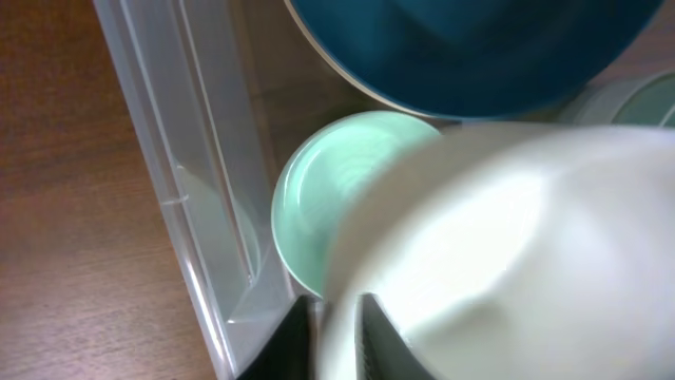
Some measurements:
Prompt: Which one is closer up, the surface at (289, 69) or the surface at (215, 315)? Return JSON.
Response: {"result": "surface at (289, 69)"}

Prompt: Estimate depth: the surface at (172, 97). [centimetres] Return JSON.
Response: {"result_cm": 21.9}

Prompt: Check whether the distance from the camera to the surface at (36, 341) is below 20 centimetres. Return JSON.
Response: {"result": false}

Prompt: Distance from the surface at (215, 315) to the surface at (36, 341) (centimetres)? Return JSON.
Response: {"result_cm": 12.9}

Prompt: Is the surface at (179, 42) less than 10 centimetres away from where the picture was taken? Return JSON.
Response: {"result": false}

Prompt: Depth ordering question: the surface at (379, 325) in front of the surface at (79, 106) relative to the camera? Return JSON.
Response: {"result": true}

